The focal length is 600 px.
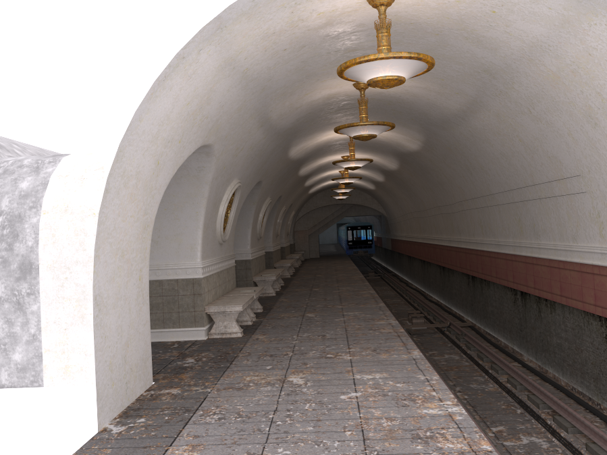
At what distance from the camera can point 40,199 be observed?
7000 millimetres

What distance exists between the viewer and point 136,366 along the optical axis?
6.16 m

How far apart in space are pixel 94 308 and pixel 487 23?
16.4ft

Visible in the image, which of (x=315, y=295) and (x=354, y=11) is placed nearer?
(x=354, y=11)

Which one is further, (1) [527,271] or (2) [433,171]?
(2) [433,171]

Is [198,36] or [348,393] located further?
[348,393]

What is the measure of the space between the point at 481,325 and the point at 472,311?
81 cm

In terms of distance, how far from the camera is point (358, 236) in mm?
44960

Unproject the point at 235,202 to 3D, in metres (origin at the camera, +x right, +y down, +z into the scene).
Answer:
(-1.32, -0.48, 11.54)

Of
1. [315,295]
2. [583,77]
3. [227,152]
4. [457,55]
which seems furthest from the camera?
[315,295]

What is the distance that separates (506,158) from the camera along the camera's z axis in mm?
10339

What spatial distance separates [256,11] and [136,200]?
219 cm

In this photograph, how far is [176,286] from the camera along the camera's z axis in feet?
31.1

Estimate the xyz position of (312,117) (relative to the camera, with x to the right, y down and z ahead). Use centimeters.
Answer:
(17, -216, 1175)

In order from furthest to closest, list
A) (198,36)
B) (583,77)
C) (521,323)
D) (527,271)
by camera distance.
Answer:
(521,323)
(527,271)
(583,77)
(198,36)

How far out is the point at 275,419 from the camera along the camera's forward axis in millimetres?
5227

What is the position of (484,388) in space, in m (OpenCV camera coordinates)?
(3.01, 2.68, 10.05)

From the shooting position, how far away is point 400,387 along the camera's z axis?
6.09m

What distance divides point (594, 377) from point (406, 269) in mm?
20634

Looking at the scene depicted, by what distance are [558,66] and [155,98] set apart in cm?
437

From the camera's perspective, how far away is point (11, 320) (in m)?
6.83

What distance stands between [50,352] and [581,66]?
21.6ft

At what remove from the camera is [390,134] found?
47.6 feet
